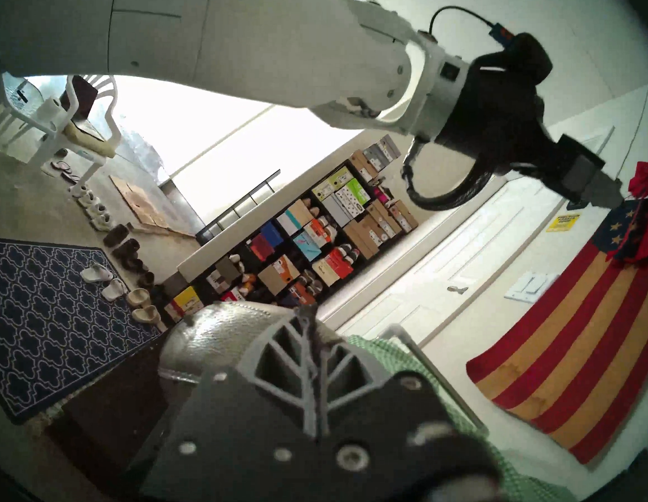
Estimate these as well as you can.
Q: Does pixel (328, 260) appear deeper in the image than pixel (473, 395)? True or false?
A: True
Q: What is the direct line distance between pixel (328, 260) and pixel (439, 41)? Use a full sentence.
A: Going straight from pixel (328, 260) to pixel (439, 41) covers 2.17 metres.
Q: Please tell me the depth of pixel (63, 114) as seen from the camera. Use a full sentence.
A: The distance between the lens and pixel (63, 114) is 1.07 metres.
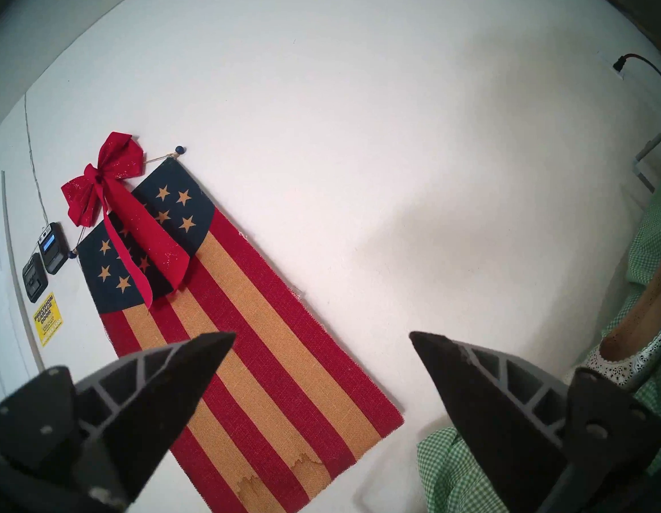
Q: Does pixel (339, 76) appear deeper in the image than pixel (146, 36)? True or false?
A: False
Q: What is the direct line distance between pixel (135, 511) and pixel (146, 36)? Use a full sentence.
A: Going straight from pixel (135, 511) to pixel (146, 36) covers 1.39 metres.
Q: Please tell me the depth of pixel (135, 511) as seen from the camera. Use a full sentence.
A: The distance between the lens and pixel (135, 511) is 0.38 metres.
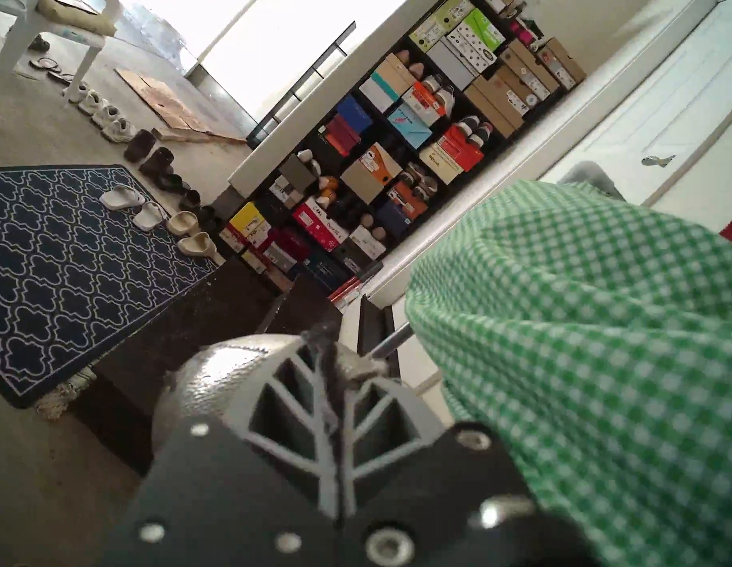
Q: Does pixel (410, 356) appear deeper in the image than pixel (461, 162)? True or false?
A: False
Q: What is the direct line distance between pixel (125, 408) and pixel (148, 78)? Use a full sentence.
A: Going straight from pixel (125, 408) to pixel (148, 78) covers 3.15 metres.
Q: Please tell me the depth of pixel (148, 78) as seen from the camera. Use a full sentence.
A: The distance between the lens and pixel (148, 78) is 2.88 metres.
